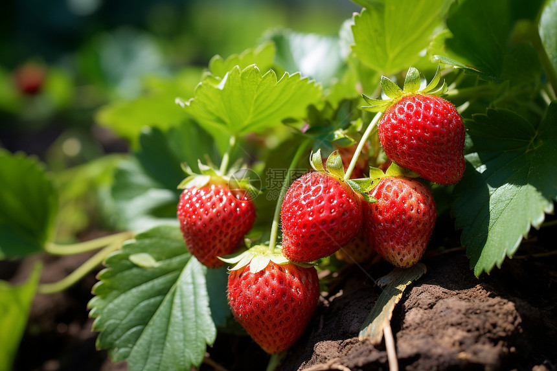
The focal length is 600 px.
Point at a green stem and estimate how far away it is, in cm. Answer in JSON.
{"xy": [284, 192], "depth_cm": 21.7}
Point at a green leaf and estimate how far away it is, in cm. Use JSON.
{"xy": [250, 101], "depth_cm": 22.2}
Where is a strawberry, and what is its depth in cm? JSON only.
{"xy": [421, 129], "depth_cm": 19.3}
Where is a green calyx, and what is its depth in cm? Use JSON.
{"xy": [258, 258], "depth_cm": 20.2}
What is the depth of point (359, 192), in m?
0.197
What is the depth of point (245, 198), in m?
0.223
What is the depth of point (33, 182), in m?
0.301
